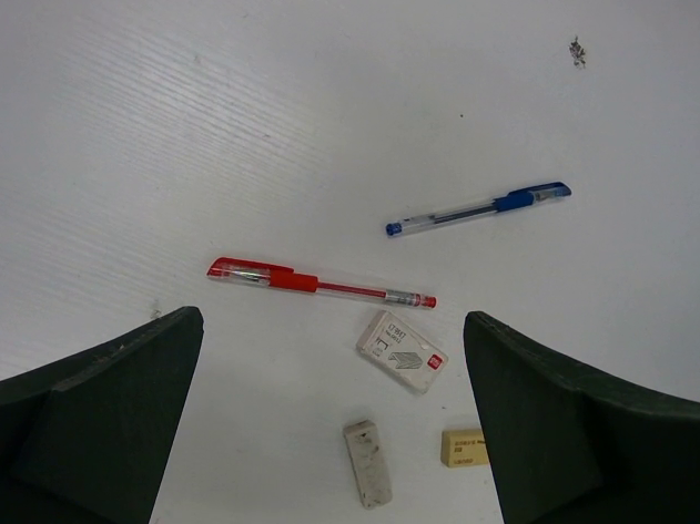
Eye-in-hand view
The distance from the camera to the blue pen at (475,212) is 30.4 cm.
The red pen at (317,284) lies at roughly 27.1 cm from the camera.
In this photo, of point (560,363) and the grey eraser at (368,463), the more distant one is the grey eraser at (368,463).
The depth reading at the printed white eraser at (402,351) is 27.7 cm.
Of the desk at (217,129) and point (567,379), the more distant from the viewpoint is the desk at (217,129).
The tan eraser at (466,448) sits 29.5 cm from the camera.
